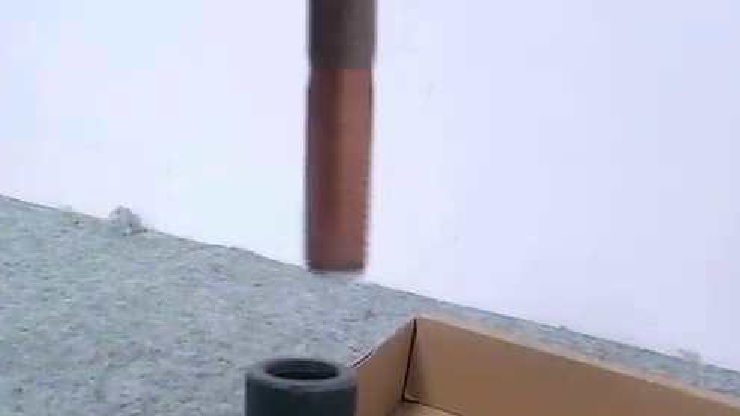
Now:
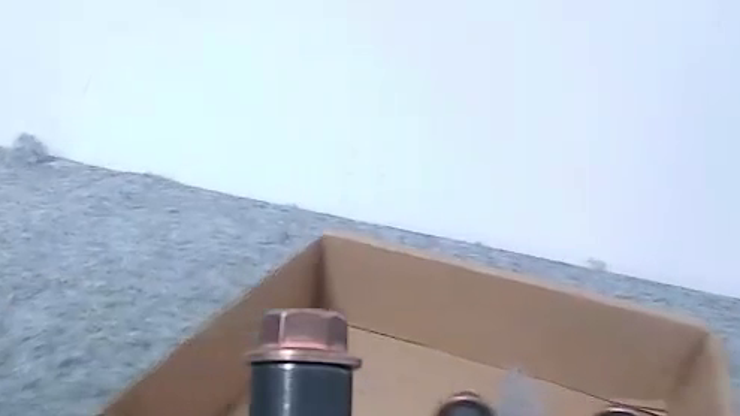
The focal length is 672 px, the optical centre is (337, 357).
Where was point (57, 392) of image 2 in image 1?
out of view
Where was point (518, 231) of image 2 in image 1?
[604, 317]
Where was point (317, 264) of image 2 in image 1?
[410, 346]
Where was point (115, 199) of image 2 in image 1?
[204, 272]
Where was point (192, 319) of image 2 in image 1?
hidden
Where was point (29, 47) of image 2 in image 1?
[133, 128]
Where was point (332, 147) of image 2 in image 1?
[417, 228]
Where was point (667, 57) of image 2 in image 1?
out of view
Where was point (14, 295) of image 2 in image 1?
[111, 362]
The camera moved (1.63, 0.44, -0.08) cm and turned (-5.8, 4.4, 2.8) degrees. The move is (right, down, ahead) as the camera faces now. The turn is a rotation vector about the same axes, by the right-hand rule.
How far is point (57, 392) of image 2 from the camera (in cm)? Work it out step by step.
In image 1: out of view, so can't triangulate
Estimated depth ≈ 24.3 cm
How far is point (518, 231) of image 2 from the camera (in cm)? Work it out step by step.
In image 1: (604, 317)
Lens distortion: small
Without the rotation = (604, 317) rotated by (5.8, -4.4, -2.8) degrees = (545, 238)
Shift in x = 545 - 518 = 27 px
Pixels from centre = 545 - 337 = 208 px
Depth = (focal length · move right - pixels from centre · move ahead) / shift = (672 · 1.63 - 208 · (-0.08)) / 27 = (1095.36 - (-16.64)) / 27 = 1112 / 27 = 41.2 cm
